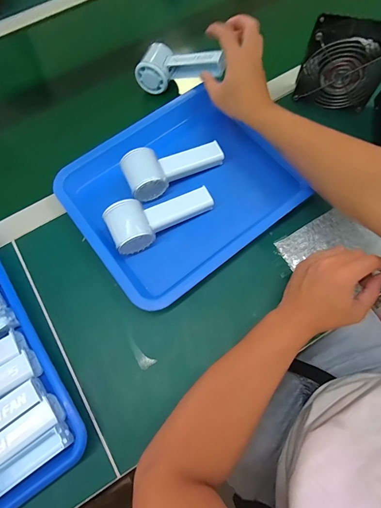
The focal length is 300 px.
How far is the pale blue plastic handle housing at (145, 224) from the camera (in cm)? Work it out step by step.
Edge pixels: (111, 236), (206, 188)
True size ≈ 15.2 cm
Apparent size = √((206 - 111)² + (236 - 188)²) = 106 px
Distance = focal length · true size / apparent size = 300 · 15.2 / 106 = 43.0 cm
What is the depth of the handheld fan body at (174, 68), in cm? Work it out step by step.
Edge pixels: (134, 76), (223, 53)
True size ≈ 15.4 cm
Apparent size = √((223 - 134)² + (76 - 53)²) = 92 px
Distance = focal length · true size / apparent size = 300 · 15.4 / 92 = 50.2 cm
